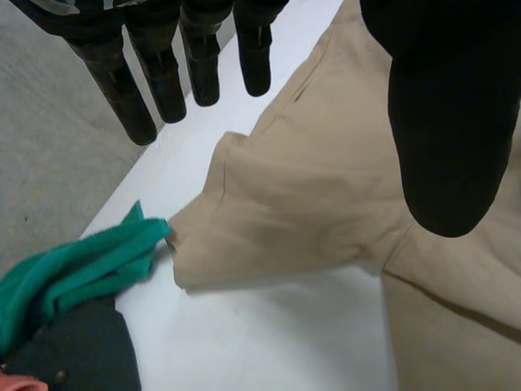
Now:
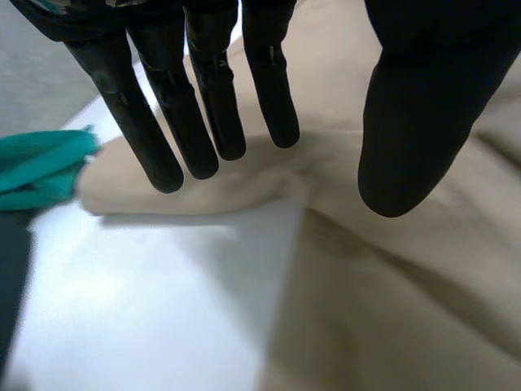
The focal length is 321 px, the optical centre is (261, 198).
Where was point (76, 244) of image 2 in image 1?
[171, 320]
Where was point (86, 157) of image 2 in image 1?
[162, 240]
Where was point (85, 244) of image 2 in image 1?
[181, 320]
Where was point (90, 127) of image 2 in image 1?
[138, 203]
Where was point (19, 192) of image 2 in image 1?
[105, 279]
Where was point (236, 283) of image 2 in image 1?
[343, 341]
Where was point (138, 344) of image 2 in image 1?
out of view
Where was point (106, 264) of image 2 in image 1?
[210, 336]
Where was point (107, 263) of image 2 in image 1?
[211, 335]
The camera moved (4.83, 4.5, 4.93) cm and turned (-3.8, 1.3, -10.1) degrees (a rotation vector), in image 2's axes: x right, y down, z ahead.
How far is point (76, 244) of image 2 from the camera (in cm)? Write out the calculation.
In image 1: (171, 320)
Lens distortion: small
With the camera's turn undone = (171, 320) rotated by (3.8, -1.3, 10.1) degrees = (147, 279)
Parallax in x = 147 - 76 = 71 px
Pixels from centre = 147 - 261 = -114 px
Depth = (focal length * move right - pixels from centre * move ahead) / parallax = (321 * 4.83 - (-114) * 4.93) / 71 = (1550.43 - (-562.02)) / 71 = 2112.45 / 71 = 29.8 cm
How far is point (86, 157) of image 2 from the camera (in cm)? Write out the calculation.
In image 1: (162, 240)
Lens distortion: small
With the camera's turn undone = (162, 240) rotated by (3.8, -1.3, 10.1) degrees = (150, 200)
Parallax in x = 150 - 86 = 64 px
Pixels from centre = 150 - 261 = -111 px
Depth = (focal length * move right - pixels from centre * move ahead) / parallax = (321 * 4.83 - (-111) * 4.93) / 64 = (1550.43 - (-547.23)) / 64 = 2097.66 / 64 = 32.8 cm
